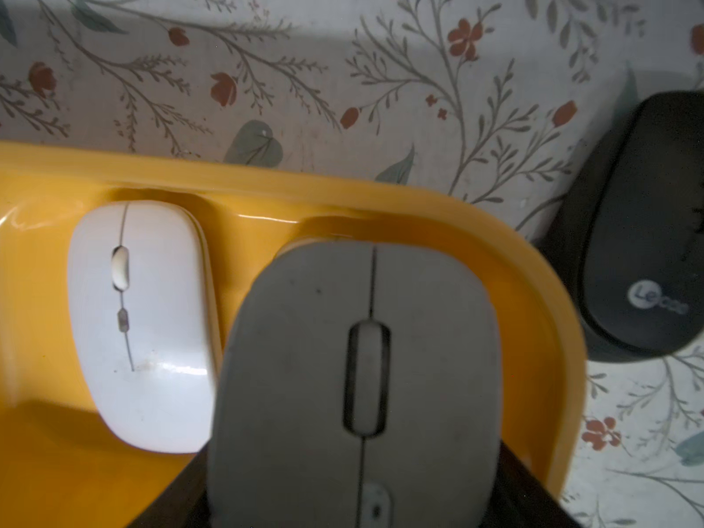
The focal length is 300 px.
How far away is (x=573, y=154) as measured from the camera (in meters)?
0.12

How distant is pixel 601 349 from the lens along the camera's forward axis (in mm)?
114

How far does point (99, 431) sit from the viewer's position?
165 millimetres

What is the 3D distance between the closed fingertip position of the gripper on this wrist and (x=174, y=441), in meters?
0.09

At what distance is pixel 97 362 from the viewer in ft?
0.41

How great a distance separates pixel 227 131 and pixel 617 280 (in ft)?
0.54

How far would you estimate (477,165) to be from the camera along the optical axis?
0.12 m

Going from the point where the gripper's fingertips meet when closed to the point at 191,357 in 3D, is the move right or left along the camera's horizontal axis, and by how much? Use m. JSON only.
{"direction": "left", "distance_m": 0.067}

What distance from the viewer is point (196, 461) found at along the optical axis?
64 millimetres

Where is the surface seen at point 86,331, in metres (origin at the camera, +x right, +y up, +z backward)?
(-0.107, -0.025, -0.122)

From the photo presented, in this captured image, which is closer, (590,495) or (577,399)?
(577,399)

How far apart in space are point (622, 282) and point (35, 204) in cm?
24.4

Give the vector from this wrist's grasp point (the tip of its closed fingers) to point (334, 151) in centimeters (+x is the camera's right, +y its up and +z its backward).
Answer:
(-1.0, 9.4, -3.1)

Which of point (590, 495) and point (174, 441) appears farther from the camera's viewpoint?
point (590, 495)

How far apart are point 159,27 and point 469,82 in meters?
0.13

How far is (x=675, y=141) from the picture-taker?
0.10 meters

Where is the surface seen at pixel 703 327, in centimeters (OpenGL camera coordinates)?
(13.0, -2.2, -10.7)

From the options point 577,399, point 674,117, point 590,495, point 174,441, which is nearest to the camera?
point 577,399

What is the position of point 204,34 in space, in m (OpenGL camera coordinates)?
(-0.059, 0.087, -0.120)

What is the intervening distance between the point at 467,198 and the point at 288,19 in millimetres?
100

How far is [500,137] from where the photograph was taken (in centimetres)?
12.2

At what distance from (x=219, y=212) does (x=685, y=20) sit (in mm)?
196

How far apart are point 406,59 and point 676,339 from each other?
142 millimetres

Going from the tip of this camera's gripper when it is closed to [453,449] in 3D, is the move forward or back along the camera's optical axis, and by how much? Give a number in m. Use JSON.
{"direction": "back", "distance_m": 0.036}

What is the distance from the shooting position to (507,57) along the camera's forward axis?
0.12 metres

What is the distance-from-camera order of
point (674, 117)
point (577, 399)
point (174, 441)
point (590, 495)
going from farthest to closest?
point (590, 495)
point (174, 441)
point (674, 117)
point (577, 399)

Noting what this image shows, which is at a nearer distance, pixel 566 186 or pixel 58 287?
pixel 566 186
